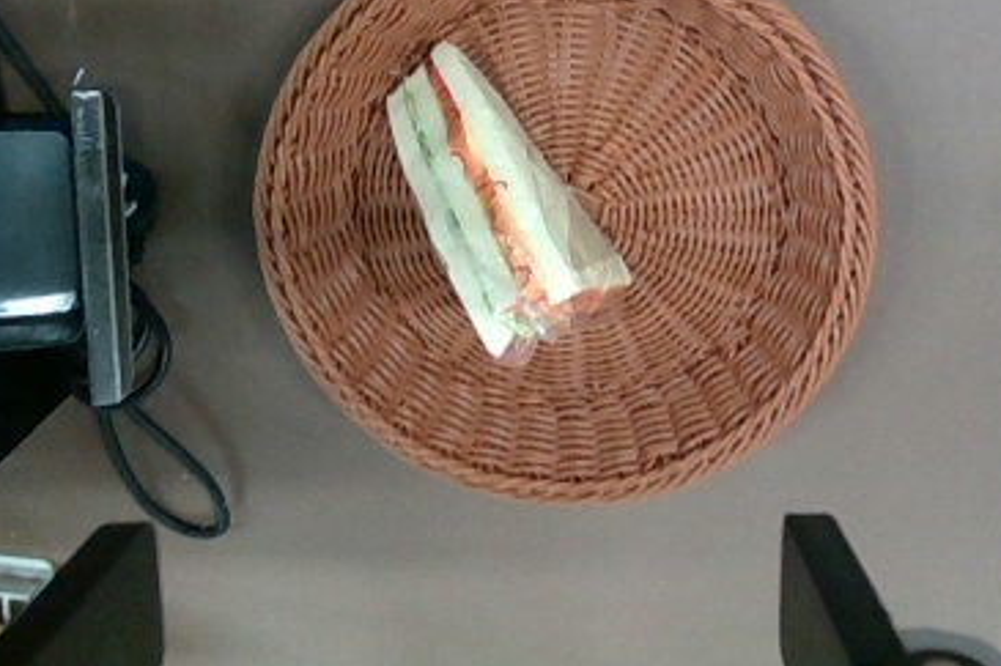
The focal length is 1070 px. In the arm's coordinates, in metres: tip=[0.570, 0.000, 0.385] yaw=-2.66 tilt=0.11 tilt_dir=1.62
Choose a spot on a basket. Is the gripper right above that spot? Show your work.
Basket: pixel (667, 83)
Going straight down, the gripper lands at: (615, 88)
Error right in the image ≈ 0.025 m
Error up in the image ≈ 0.003 m
Image right, in the arm's axes = (cos(yaw), sin(yaw)) = (cos(-2.66), sin(-2.66)) = (-0.886, -0.463)
Image up, in the arm's axes = (-sin(yaw), cos(yaw)) = (0.463, -0.886)
Move = error right × image right + error up × image up = 0.025 × (-0.886, -0.463) + 0.003 × (0.463, -0.886) = (-0.021, -0.014) m
Goal = tip + move = (0.570, 0.000) + (-0.021, -0.014) = (0.549, -0.014) m
Distance to move = √((-0.021)² + (-0.014)²) = 0.025 m
Lined up (within 0.02 m)? 0.025 ≥ 0.02, so no
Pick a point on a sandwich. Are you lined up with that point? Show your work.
Sandwich: pixel (527, 259)
Going straight down, the gripper lands at: (615, 88)
Error right in the image ≈ -0.034 m
Error up in the image ≈ -0.054 m
Image right, in the arm's axes = (cos(yaw), sin(yaw)) = (cos(-2.66), sin(-2.66)) = (-0.886, -0.463)
Image up, in the arm's axes = (-sin(yaw), cos(yaw)) = (0.463, -0.886)
Move = error right × image right + error up × image up = -0.034 × (-0.886, -0.463) + (-0.054) × (0.463, -0.886) = (0.005, 0.064) m
Goal = tip + move = (0.570, 0.000) + (0.005, 0.064) = (0.575, 0.064) m
Distance to move = √(0.005² + 0.064²) = 0.064 m
Lined up (within 0.02 m)? 0.064 ≥ 0.02, so no
